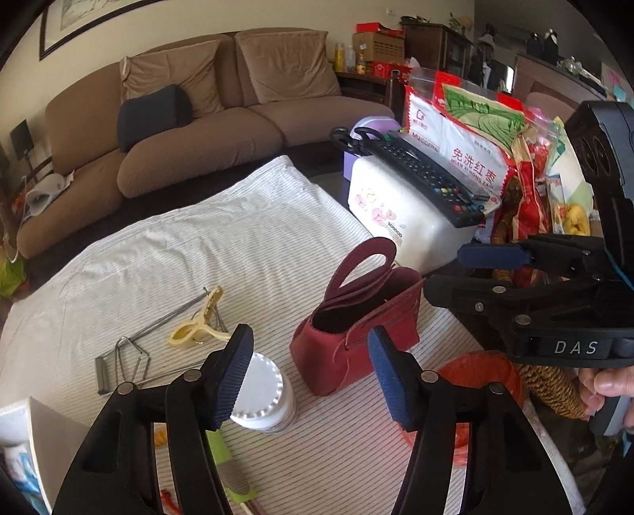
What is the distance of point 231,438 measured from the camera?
6.56 inches

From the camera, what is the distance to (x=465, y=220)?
0.20m

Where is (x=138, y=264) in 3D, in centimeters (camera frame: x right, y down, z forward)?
(-26.8, 0.2, 31.0)

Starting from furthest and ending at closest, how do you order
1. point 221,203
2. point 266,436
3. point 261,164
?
point 261,164 → point 221,203 → point 266,436

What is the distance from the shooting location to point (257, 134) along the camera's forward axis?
79.5 centimetres

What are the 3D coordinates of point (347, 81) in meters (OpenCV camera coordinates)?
(0.219, -1.106, 1.179)

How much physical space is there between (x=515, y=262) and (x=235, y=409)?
206 millimetres

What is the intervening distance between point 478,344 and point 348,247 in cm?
21.3

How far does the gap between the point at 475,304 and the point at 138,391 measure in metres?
0.16

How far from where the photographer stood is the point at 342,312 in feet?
0.57

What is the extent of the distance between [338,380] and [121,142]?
1276 millimetres

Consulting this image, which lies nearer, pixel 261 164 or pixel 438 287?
pixel 438 287

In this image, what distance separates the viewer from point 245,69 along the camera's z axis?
100.1 centimetres

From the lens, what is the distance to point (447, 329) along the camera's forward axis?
237mm

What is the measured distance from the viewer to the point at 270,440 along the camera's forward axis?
168mm

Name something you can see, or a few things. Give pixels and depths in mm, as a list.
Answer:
- white-capped bottle [264, 396]: 119 mm

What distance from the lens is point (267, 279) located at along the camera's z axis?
0.29 metres

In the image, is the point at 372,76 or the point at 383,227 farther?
the point at 372,76
